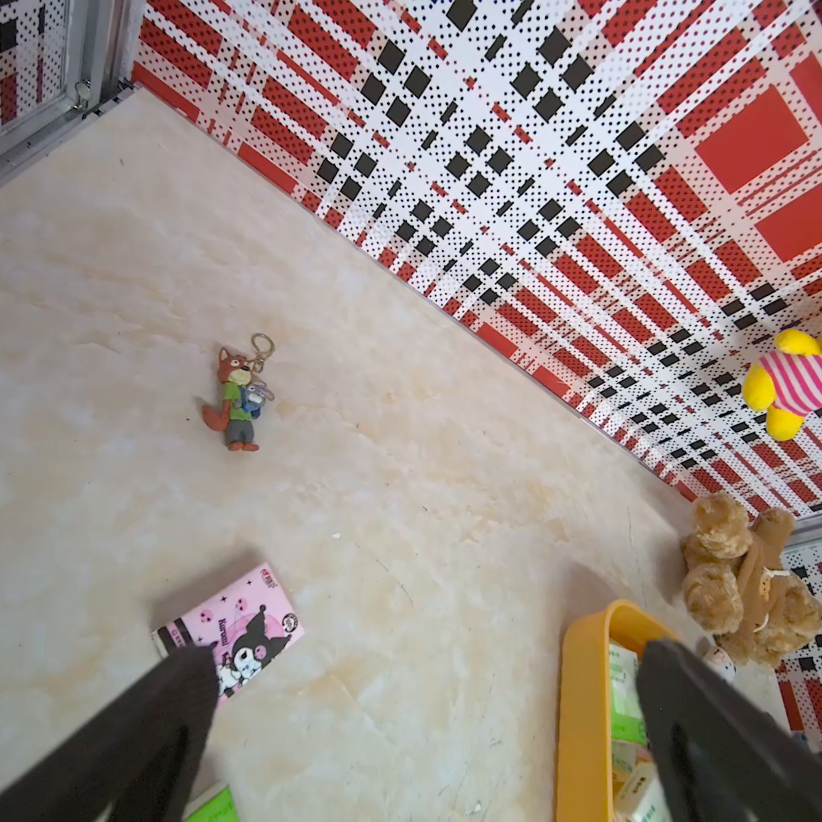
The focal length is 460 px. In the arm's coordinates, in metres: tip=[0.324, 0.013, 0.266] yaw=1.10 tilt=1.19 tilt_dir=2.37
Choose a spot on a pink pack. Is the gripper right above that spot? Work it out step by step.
Pink pack: pixel (243, 620)
Going straight down, the gripper lands at: (155, 727)
Error right in the picture ~ 0.029 m
Error up in the picture ~ 0.052 m
Picture right, in the arm's axes = (cos(yaw), sin(yaw)) = (cos(1.10), sin(1.10)) = (0.454, 0.891)
Picture up, in the arm's axes = (-sin(yaw), cos(yaw)) = (-0.891, 0.454)
Move = error right * picture right + error up * picture up = 0.029 * (0.454, 0.891) + 0.052 * (-0.891, 0.454) = (-0.033, 0.049) m
New position = tip + move = (0.324, 0.013) + (-0.033, 0.049) = (0.291, 0.062) m
Length of the move = sqrt((-0.033)**2 + 0.049**2) = 0.059 m
Lined up (within 0.02 m)? 0.059 >= 0.02, so no
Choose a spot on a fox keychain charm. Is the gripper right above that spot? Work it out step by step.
Fox keychain charm: pixel (248, 395)
Going straight down, the gripper lands at: (155, 727)
Error right in the picture ~ -0.001 m
Error up in the picture ~ 0.205 m
Picture right, in the arm's axes = (cos(yaw), sin(yaw)) = (cos(1.10), sin(1.10)) = (0.454, 0.891)
Picture up, in the arm's axes = (-sin(yaw), cos(yaw)) = (-0.891, 0.454)
Move = error right * picture right + error up * picture up = -0.001 * (0.454, 0.891) + 0.205 * (-0.891, 0.454) = (-0.183, 0.092) m
New position = tip + move = (0.324, 0.013) + (-0.183, 0.092) = (0.141, 0.105) m
Length of the move = sqrt((-0.183)**2 + 0.092**2) = 0.205 m
Lined up (within 0.02 m)? 0.205 >= 0.02, so no
